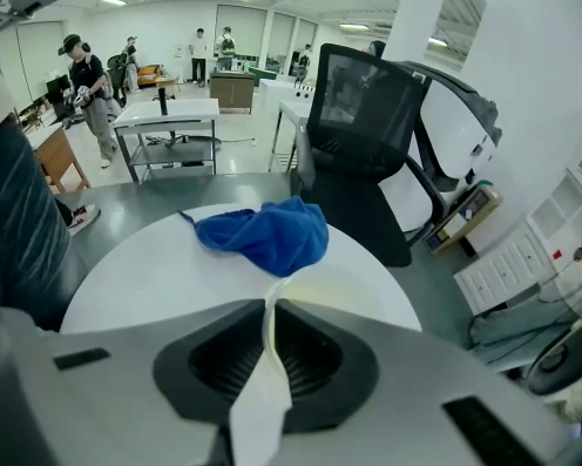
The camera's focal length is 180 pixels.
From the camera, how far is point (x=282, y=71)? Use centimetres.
Close to 417.1 cm.
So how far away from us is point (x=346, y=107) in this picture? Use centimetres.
About 56.8 cm from the camera.
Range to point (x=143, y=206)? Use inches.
Its depth is about 36.3 in.
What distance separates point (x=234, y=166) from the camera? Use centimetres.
Somewhere near 172.7 cm.
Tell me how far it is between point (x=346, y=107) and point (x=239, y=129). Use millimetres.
Best guess: 2235 mm.
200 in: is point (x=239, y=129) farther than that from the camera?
no
